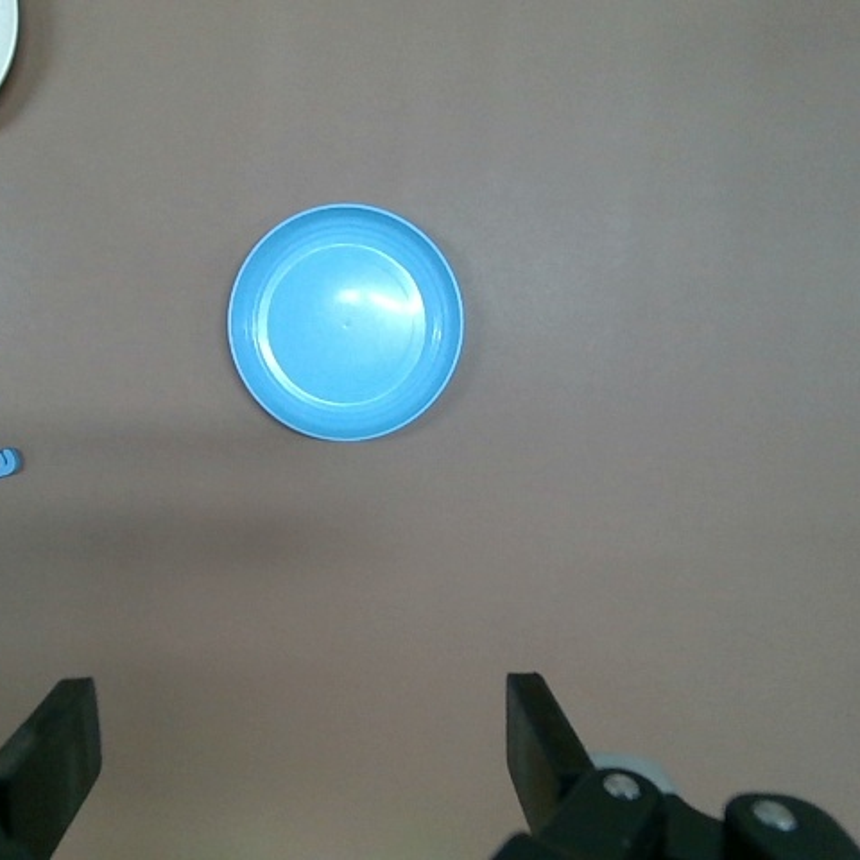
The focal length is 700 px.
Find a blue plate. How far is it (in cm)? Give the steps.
Location: (348, 321)
Edges: (228, 322), (463, 322)
Span in pixels = 463 - 228 = 235 px
Real span ~ 19.7 cm
Distance from the camera = focal length * real span / span in pixels = 700 * 19.7 / 235 = 58.7 cm
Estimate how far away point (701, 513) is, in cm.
61.7
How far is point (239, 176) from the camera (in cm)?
59.2
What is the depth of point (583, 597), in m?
0.629
